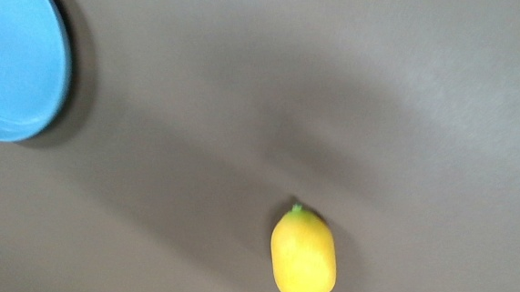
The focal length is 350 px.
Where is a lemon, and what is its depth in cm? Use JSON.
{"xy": [302, 241], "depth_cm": 30.5}
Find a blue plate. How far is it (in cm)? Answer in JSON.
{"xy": [35, 50], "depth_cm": 36.1}
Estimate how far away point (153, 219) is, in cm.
39.1
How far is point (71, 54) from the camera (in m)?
0.363
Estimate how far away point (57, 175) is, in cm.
40.9
